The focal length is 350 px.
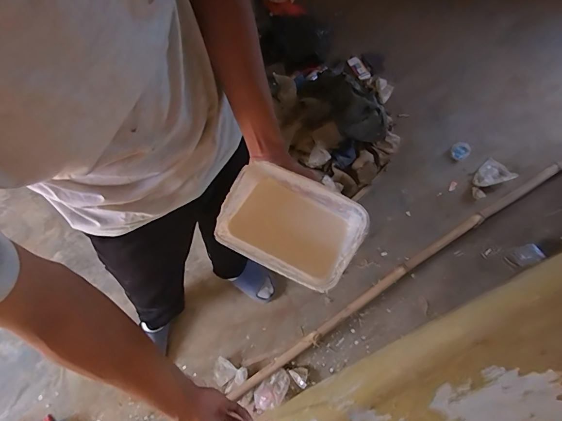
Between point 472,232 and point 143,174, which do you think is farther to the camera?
point 472,232

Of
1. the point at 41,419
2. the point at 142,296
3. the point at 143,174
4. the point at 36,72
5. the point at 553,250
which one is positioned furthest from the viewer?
the point at 553,250

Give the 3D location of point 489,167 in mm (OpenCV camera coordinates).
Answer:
(851, -175, 1444)

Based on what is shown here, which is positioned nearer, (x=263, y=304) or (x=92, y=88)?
(x=92, y=88)

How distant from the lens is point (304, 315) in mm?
1298

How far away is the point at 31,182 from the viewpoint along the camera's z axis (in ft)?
1.015

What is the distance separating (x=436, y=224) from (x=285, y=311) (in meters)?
0.673

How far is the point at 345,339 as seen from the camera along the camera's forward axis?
1.261 metres

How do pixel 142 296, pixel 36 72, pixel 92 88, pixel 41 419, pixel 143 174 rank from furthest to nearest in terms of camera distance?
1. pixel 41 419
2. pixel 142 296
3. pixel 143 174
4. pixel 92 88
5. pixel 36 72

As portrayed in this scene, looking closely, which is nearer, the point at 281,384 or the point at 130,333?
the point at 130,333

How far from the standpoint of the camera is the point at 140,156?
1.361ft

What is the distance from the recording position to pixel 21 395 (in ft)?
3.917

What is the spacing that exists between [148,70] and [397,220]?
4.025 feet

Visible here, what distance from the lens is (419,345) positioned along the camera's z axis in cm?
120.7

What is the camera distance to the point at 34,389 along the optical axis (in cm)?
120.2

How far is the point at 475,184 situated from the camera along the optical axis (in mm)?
1432

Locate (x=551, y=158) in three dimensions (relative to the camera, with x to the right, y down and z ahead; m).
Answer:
(1.085, -0.209, 1.419)

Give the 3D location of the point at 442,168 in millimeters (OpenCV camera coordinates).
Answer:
(688, -180, 1503)

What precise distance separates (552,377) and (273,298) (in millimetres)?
999

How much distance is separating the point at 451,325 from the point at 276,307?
0.620 m

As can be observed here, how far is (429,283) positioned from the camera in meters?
1.332

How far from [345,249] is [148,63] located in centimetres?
29.6
